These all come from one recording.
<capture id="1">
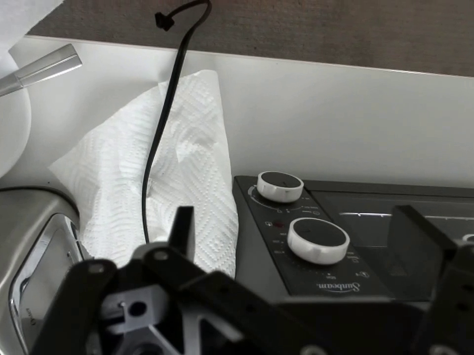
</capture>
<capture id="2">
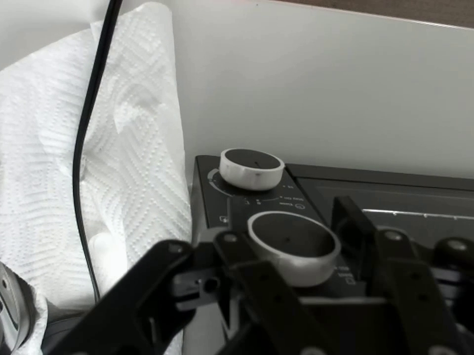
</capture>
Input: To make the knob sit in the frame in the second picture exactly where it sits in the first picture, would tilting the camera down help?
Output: no
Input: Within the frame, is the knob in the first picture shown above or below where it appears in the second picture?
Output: below
